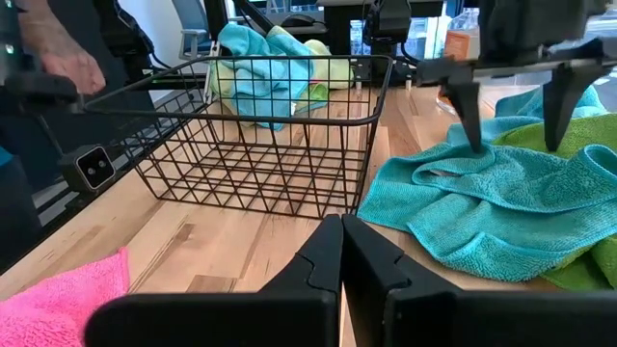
Keeping the gripper fixed, to line up with it the pink towel @ (45,313) would have to be pushed in this view to the right.
The horizontal direction the lime green towel @ (588,273) must move in the image to reach the pink towel @ (45,313) is left.
